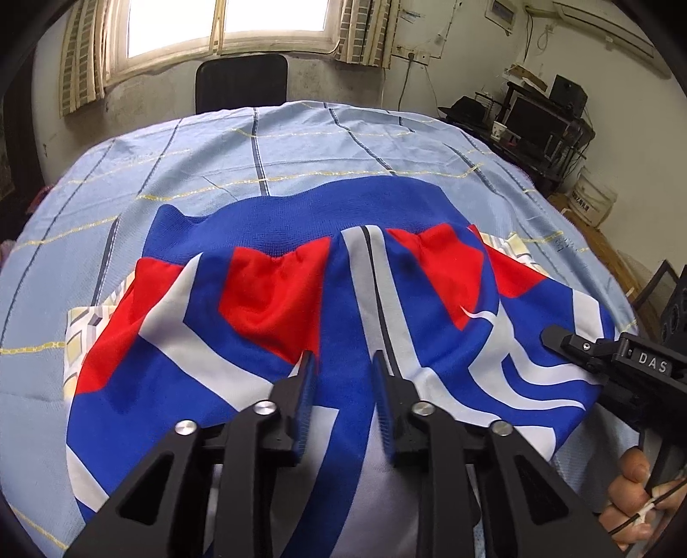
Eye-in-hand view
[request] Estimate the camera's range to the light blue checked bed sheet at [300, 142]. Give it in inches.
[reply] Around 13.5 in
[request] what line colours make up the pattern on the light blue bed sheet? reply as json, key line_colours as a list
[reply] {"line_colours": ["dark blue", "yellow"]}
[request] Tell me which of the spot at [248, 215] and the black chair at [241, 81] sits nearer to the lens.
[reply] The spot at [248, 215]
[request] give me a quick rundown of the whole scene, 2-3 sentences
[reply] A black two-fingered gripper is over a blue, red and white garment lying on a bed with a light blue sheet. Behind the bed there's a bright window with patterned curtains and a black chair. A cluttered desk with dark electronics stands on the right, and part of someone's hand shows at the lower right edge.
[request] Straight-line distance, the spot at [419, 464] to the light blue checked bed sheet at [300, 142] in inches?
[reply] Around 15.8 in
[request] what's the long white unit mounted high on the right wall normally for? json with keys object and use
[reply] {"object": "air conditioner", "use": "cooling the room"}
